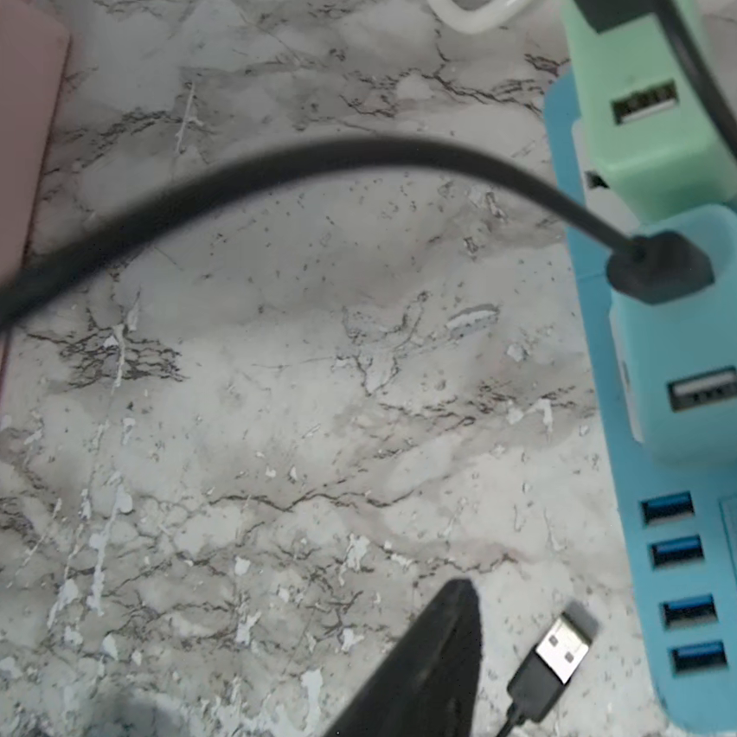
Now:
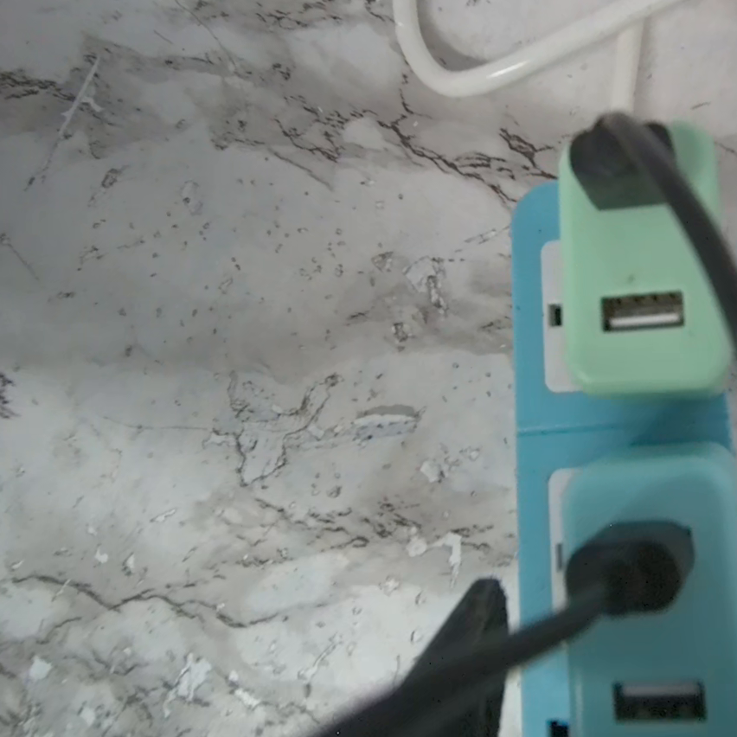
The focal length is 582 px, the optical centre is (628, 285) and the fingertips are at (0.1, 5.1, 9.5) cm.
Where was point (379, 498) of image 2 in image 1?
[477, 383]
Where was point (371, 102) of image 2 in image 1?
[414, 60]
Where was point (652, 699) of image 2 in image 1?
[699, 392]
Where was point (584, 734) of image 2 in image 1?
[648, 426]
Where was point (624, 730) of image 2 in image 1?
[680, 416]
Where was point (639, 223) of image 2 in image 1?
[632, 33]
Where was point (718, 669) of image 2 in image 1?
out of view
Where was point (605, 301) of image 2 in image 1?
[614, 104]
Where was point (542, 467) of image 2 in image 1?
[601, 304]
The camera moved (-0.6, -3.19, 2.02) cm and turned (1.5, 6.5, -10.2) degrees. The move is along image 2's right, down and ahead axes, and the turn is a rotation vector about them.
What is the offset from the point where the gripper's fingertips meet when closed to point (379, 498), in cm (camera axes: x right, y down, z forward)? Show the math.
Match in image 1: (477, 383)
Lens distortion: small
Corrected for the turn = (477, 383) rotated by (-1.5, -6.5, 10.2) degrees = (386, 367)
Shift in y = 367 - 498 = -131 px
Pixels from centre = 367 - 285 = 82 px
Depth = (focal length * move down - pixels from centre * move ahead) / shift = (582 * (-3.19) - 82 * 2.02) / (-131) = (-1856.58 - 165.64) / (-131) = -2022.22 / (-131) = 15.4 cm
Right of the camera ~ -6.7 cm
Down from the camera ~ 5.3 cm
Offset = (right, down, depth) - fingertips = (-6.7, 5.3, 15.4) - (0.1, 5.1, 9.5) = (-6.8, 0.2, 5.9) cm
Would closing now pinch that exact spot? no
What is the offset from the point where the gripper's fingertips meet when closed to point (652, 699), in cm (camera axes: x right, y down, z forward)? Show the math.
Match in image 1: (699, 392)
Lens distortion: small
Corrected for the turn = (699, 392) rotated by (-1.5, -6.5, 10.2) degrees = (612, 412)
Shift in y = 412 - 699 = -287 px
Pixels from centre = 412 - 285 = 127 px
Depth = (focal length * move down - pixels from centre * move ahead) / shift = (582 * (-3.19) - 127 * 2.02) / (-287) = (-1856.58 - 256.54) / (-287) = -2113.12 / (-287) = 7.4 cm
Right of the camera ~ 0.3 cm
Down from the camera ~ 4.9 cm
Offset = (right, down, depth) - fingertips = (0.3, 4.9, 7.4) - (0.1, 5.1, 9.5) = (0.2, -0.2, -2.1) cm
Would closing now pinch that exact spot? maybe
